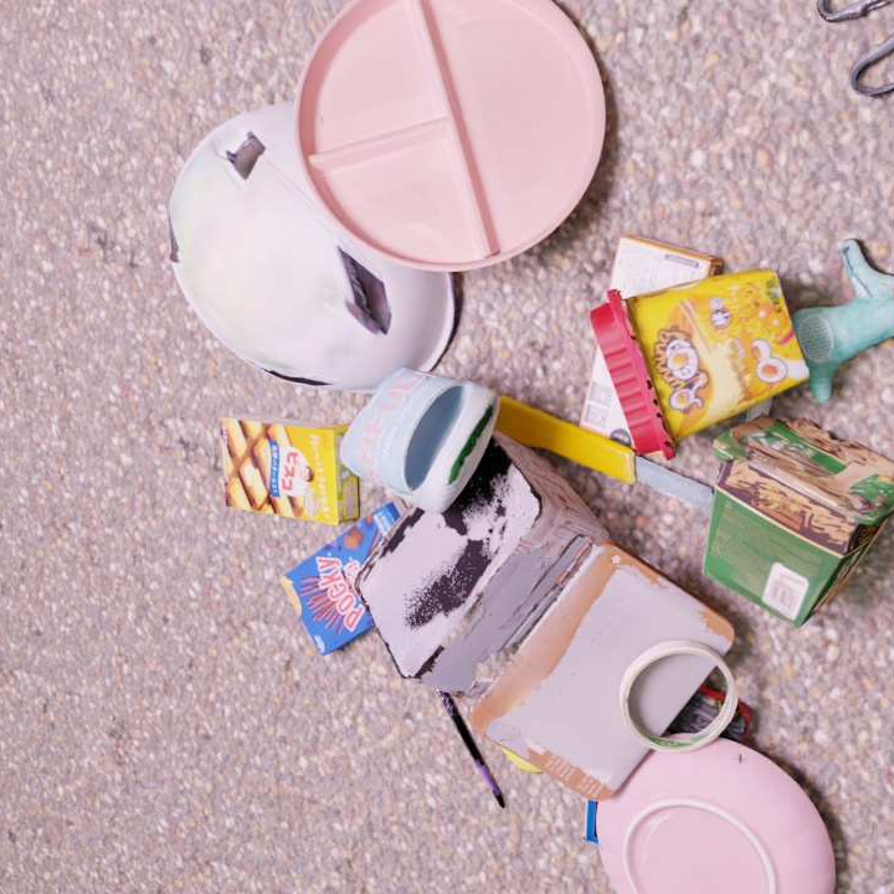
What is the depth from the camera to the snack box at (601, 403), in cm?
85.1
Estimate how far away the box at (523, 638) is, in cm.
85.7
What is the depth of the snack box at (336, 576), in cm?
102.7
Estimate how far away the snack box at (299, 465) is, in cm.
104.2
